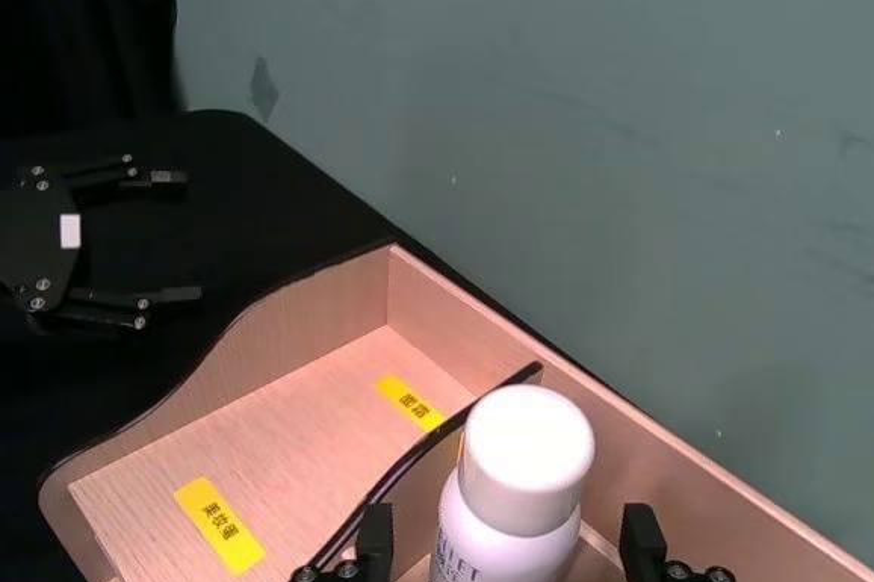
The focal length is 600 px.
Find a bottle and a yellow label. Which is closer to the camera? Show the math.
Bottle: at (511, 493), depth ~ 15.1 cm
Yellow label: at (220, 525), depth ~ 24.1 cm
Compare the depths: 15.1 < 24.1
Answer: bottle
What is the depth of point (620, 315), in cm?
43.9
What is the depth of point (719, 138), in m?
0.335
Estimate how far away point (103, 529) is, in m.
0.234
